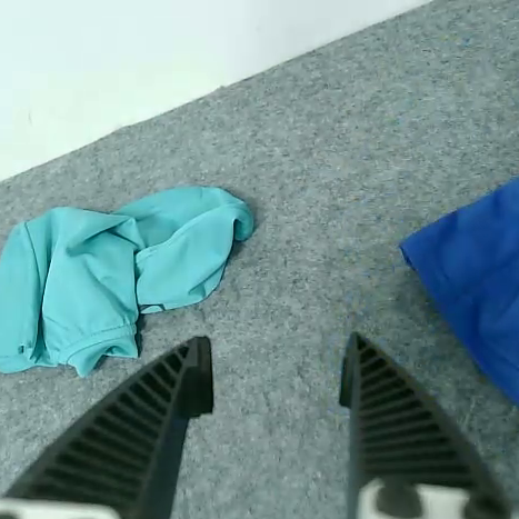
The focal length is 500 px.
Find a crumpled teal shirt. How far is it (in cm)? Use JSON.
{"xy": [100, 278], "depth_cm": 36.5}
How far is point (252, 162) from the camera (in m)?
0.434
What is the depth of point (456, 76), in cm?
41.6
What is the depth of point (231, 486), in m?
0.323
